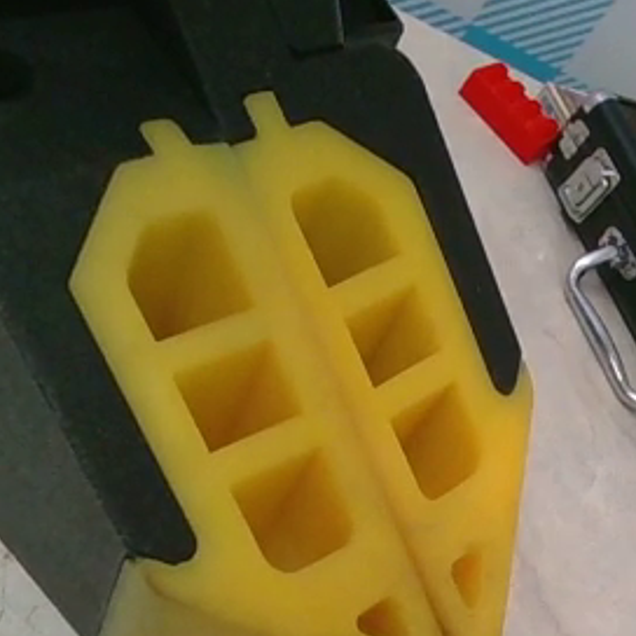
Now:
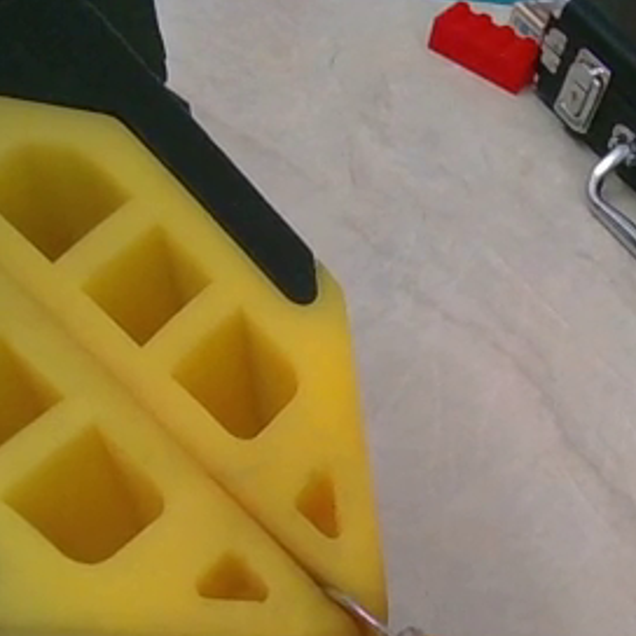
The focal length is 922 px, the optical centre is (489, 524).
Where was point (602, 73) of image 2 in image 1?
[612, 176]
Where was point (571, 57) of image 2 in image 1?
[588, 151]
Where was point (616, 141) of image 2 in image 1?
[606, 241]
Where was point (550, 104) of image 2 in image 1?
[555, 185]
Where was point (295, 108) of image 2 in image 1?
hidden
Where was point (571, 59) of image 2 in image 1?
[588, 153]
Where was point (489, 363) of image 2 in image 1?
hidden
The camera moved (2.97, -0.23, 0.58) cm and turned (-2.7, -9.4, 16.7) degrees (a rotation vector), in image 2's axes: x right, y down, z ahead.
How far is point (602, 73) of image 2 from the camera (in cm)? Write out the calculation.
Match in image 1: (612, 176)
Lens distortion: small
Without the rotation = (612, 176) rotated by (2.7, 9.4, -16.7) degrees = (654, 71)
Disparity in x = 654 - 602 = 52 px
Pixels from centre = 654 - 489 = 165 px
Depth = (focal length * move right - pixels from centre * move ahead) / disparity = (922 * 2.97 - 165 * 0.58) / 52 = (2738.34 - 95.7) / 52 = 2642.64 / 52 = 50.8 cm
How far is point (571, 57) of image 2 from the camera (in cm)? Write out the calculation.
Match in image 1: (588, 151)
Lens distortion: small
Without the rotation = (588, 151) rotated by (2.7, 9.4, -16.7) degrees = (622, 55)
Disparity in x = 622 - 571 = 51 px
Pixels from centre = 622 - 489 = 133 px
Depth = (focal length * move right - pixels from centre * move ahead) / disparity = (922 * 2.97 - 133 * 0.58) / 51 = (2738.34 - 77.14) / 51 = 2661.2 / 51 = 52.2 cm
